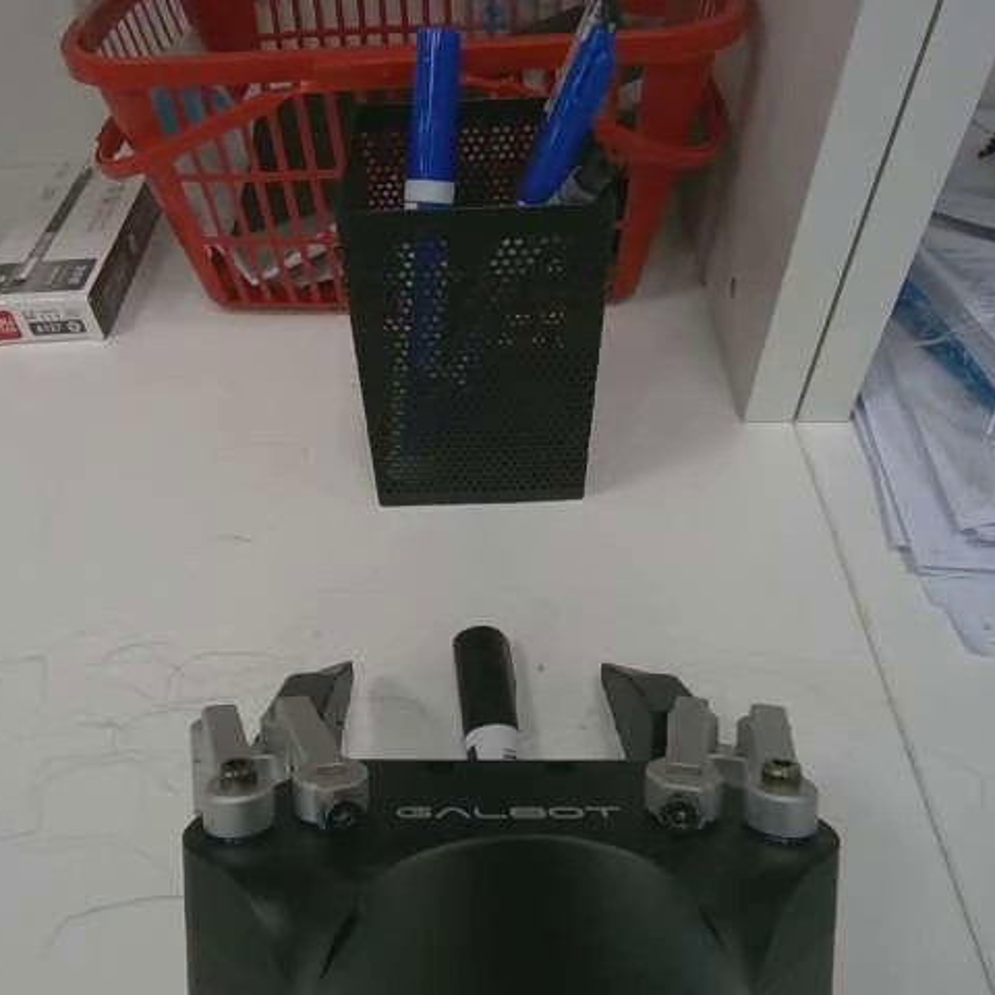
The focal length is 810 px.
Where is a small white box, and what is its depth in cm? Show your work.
Pixel: (63, 253)
Opposite edges: (13, 237), (128, 294)
Size in pixels = sqrt((128 - 13)^2 + (294 - 237)^2) = 128 px
Real size: about 6.4 cm
Depth = focal length * real size / size in pixels = 810 * 6.4 / 128 = 40.5 cm
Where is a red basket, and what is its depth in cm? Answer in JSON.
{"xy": [224, 125], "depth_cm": 28.3}
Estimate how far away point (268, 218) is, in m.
0.326
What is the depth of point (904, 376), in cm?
29.4
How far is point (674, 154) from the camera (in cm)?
28.8
